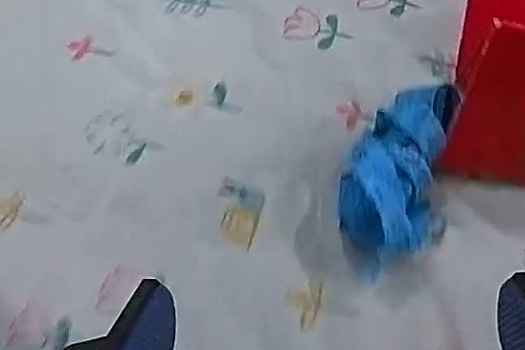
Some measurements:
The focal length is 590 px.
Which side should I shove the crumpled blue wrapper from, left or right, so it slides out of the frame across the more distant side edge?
right

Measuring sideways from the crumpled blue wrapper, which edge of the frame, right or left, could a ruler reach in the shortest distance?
right

